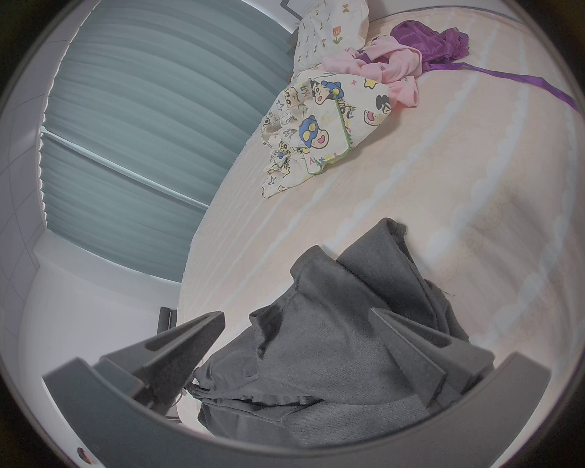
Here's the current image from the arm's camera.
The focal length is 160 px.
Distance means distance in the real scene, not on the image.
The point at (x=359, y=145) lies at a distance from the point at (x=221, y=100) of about 141 centimetres.
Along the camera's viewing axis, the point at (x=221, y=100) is 97 centimetres out.
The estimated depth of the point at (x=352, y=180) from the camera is 18 centimetres.
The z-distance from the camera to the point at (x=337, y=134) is 17 centimetres.
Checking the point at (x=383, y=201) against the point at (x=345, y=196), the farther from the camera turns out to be the point at (x=345, y=196).
